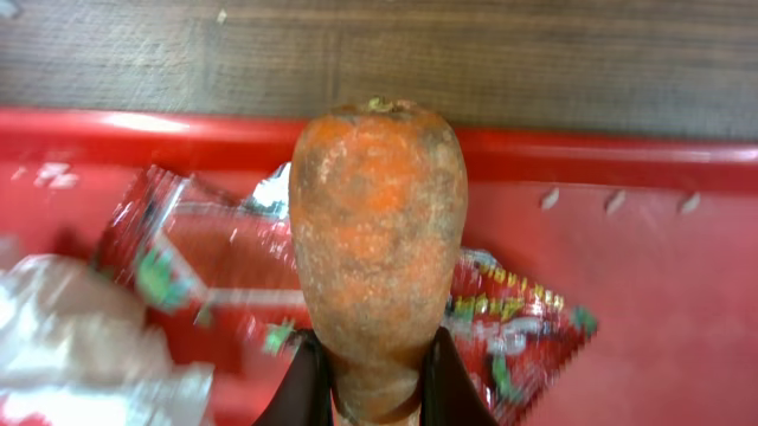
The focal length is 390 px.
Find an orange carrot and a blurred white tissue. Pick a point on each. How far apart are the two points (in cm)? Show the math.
Orange carrot: pixel (379, 237), depth ~ 6.6 cm
Blurred white tissue: pixel (65, 337), depth ~ 7.7 cm
Offset in the image plane ~ 6.7 cm
Depth offset = 7.7 - 6.6 = 1.1 cm
Distance = sqrt(offset in the image plane**2 + depth offset**2) = sqrt(6.7**2 + 1.1**2) = 6.8 cm
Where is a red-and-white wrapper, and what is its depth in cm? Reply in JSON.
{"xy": [509, 320], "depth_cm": 11.7}
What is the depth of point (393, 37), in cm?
10.5
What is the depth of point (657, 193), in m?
0.115
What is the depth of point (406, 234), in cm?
6.7
